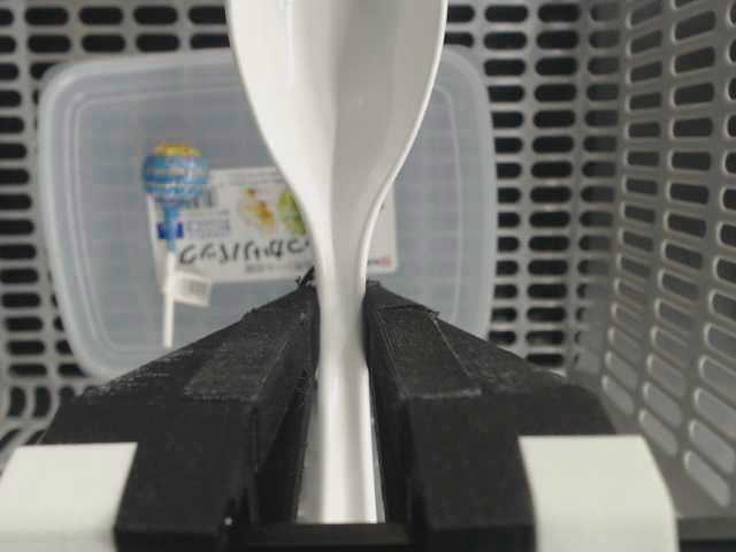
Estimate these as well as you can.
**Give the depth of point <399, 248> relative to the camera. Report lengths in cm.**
35.3 centimetres

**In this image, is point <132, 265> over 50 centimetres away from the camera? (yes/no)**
No

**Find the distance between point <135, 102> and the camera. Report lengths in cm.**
33.5 centimetres

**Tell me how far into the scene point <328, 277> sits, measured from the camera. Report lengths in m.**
0.159 metres

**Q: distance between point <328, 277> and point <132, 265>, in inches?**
8.5 inches

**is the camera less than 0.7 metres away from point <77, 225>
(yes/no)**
Yes

